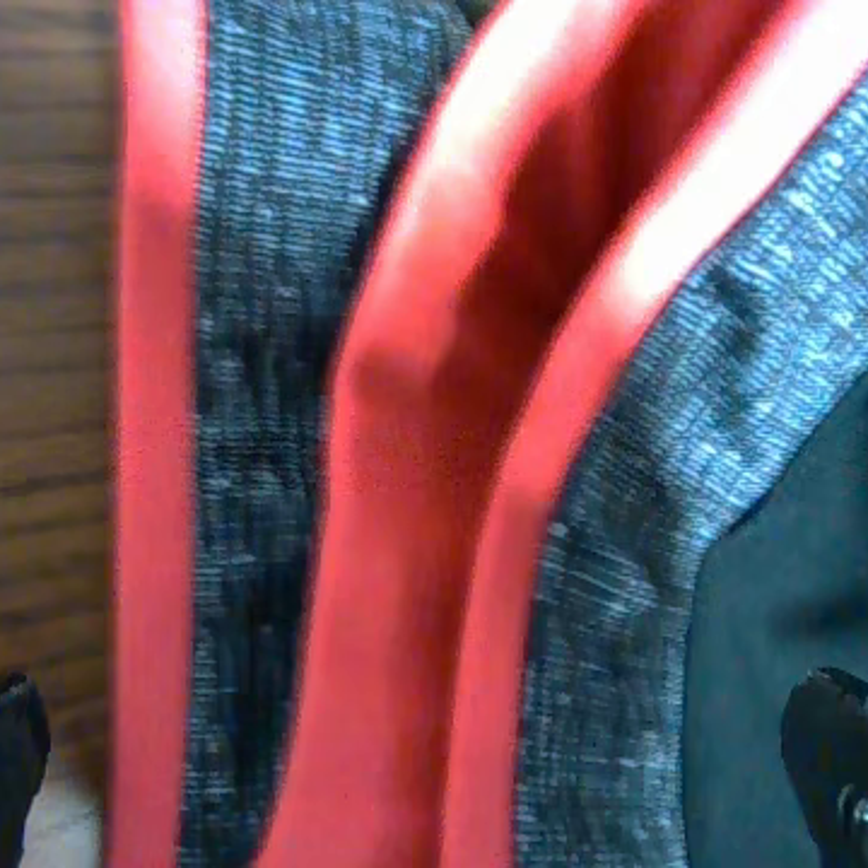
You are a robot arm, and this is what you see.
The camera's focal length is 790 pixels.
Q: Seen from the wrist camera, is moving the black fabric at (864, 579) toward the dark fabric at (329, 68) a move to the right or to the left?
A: left
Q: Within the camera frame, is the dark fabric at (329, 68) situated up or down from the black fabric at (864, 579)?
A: up
